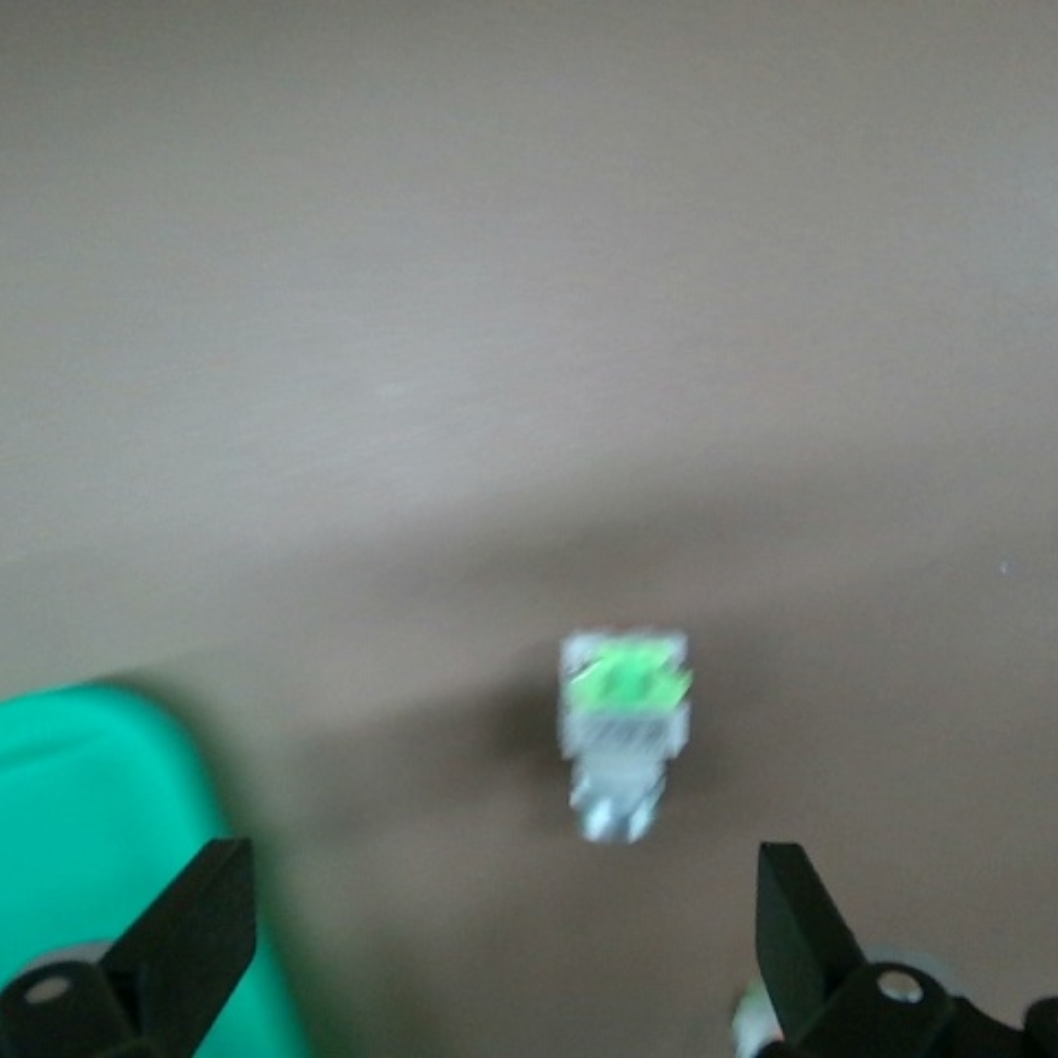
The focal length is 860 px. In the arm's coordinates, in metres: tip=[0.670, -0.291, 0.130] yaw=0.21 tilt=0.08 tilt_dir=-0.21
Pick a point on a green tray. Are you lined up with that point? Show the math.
Green tray: at (18, 827)
Spot straight below the gripper: (504, 670)
Gap right in the image ~ -0.169 m
Gap up in the image ~ -0.050 m
Image right, in the arm's axes = (cos(yaw), sin(yaw)) = (cos(0.21), sin(0.21)) = (0.978, 0.208)
Image up, in the arm's axes = (-sin(yaw), cos(yaw)) = (-0.208, 0.978)
Move = gap right * image right + gap up * image up = -0.169 * (0.978, 0.208) + (-0.050) * (-0.208, 0.978) = (-0.155, -0.084) m
Goal = tip + move = (0.670, -0.291) + (-0.155, -0.084) = (0.515, -0.375) m
Distance to move = sqrt((-0.155)**2 + (-0.084)**2) = 0.176 m
Lined up (within 0.02 m)? 0.176 >= 0.02, so no
